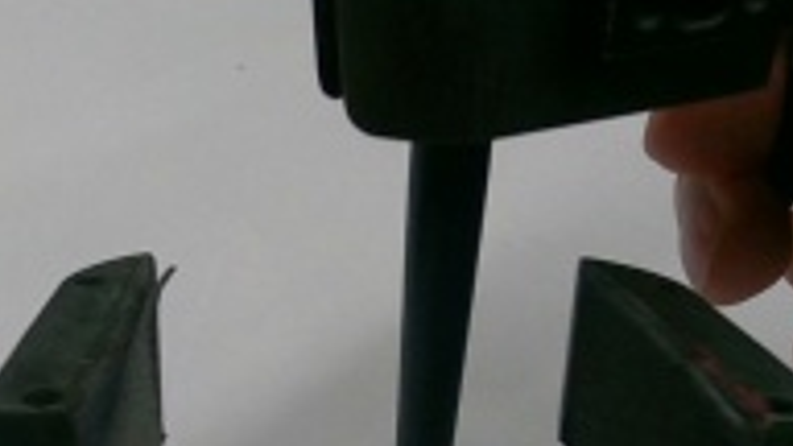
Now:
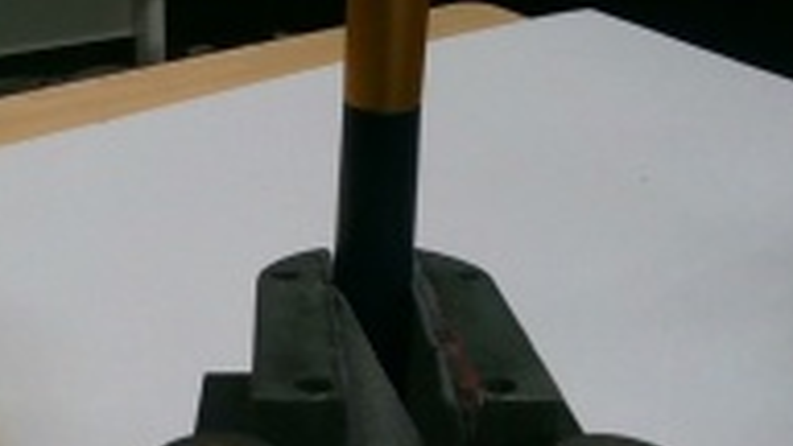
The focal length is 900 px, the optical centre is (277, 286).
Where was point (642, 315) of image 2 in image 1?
[192, 234]
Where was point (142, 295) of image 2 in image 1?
out of view
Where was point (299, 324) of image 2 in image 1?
on the gripper
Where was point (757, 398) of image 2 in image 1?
[310, 324]
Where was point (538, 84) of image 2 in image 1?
out of view
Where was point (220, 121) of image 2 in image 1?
out of view
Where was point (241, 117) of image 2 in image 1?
out of view
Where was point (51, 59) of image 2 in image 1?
out of view
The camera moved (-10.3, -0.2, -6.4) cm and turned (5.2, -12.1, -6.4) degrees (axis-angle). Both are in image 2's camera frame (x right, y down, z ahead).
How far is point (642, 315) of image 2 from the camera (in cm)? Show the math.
Match in image 1: (192, 234)
Lens distortion: small
Without the rotation = (192, 234) rotated by (-5.2, 12.1, 6.4) degrees = (384, 317)
Parallax in x = 384 - 642 = -258 px
Pixels from centre = 384 - 277 = 107 px
Depth = (focal length × move right - pixels from centre × move ahead) / parallax = (900 × (-10.3) - 107 × (-6.4)) / (-258) = (-9270 - (-684.8)) / (-258) = -8585.2 / (-258) = 33.3 cm
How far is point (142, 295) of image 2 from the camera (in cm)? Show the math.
Match in image 1: out of view, so can't triangulate
Depth by eye ≈ 32.6 cm
